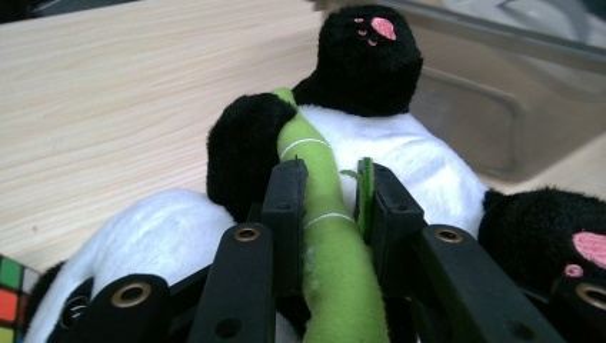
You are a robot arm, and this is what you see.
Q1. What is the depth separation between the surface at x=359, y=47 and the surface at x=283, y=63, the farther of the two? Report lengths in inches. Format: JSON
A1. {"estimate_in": 7.8}

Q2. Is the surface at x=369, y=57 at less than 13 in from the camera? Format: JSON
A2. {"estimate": true}

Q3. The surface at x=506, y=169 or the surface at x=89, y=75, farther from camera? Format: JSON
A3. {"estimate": "surface at x=89, y=75"}

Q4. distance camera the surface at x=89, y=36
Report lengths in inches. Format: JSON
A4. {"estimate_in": 14.0}

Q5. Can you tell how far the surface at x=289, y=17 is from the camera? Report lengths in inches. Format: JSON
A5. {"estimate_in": 15.8}

